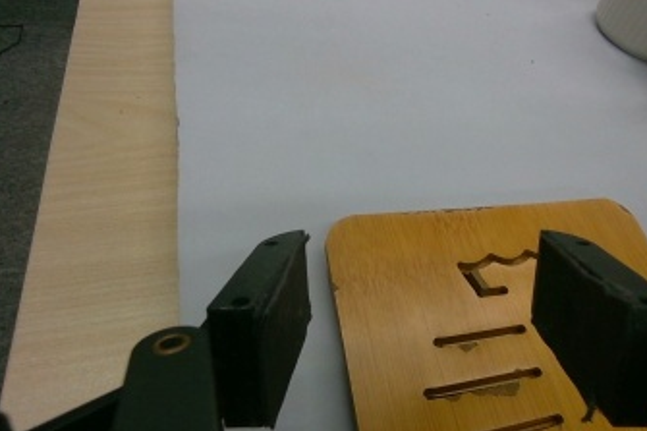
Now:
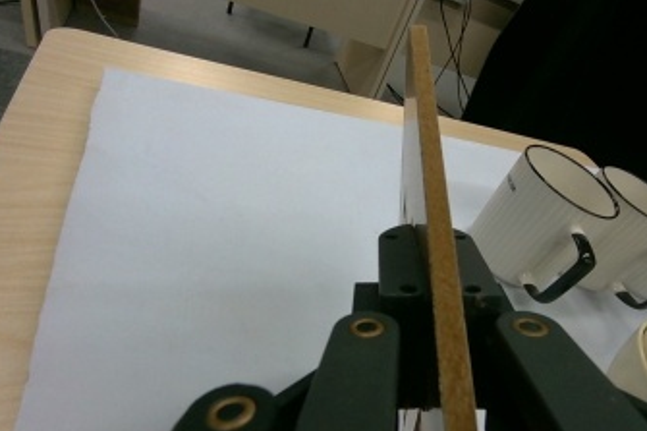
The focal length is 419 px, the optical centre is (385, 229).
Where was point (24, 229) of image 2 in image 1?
[139, 26]
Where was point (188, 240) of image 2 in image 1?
[295, 20]
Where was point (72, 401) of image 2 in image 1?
[222, 141]
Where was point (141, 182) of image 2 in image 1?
out of view
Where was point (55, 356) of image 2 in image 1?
[197, 108]
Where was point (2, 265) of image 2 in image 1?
[130, 55]
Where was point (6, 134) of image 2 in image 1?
out of view
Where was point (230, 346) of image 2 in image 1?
[359, 105]
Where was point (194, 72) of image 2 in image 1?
out of view
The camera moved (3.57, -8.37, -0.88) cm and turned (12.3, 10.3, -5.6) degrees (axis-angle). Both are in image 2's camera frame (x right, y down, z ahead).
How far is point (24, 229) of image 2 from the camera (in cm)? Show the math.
Match in image 1: (139, 26)
Lens distortion: small
Corrected for the turn = (139, 26) rotated by (-12.3, -10.3, 5.6) degrees = (72, 84)
Shift in y = 84 - 229 = -145 px
Pixels from centre = 84 - 229 = -145 px
Depth = (focal length * move down - pixels from centre * move ahead) / shift = (419 * (-8.37) - (-145) * (-0.88)) / (-145) = (-3507.03 - 127.6) / (-145) = -3634.63 / (-145) = 25.1 cm
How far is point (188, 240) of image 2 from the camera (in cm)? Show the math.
Match in image 1: (295, 20)
Lens distortion: small
Corrected for the turn = (295, 20) rotated by (-12.3, -10.3, 5.6) degrees = (240, 105)
Shift in y = 105 - 240 = -135 px
Pixels from centre = 105 - 229 = -124 px
Depth = (focal length * move down - pixels from centre * move ahead) / shift = (419 * (-8.37) - (-124) * (-0.88)) / (-135) = (-3507.03 - 109.12) / (-135) = -3616.15 / (-135) = 26.8 cm
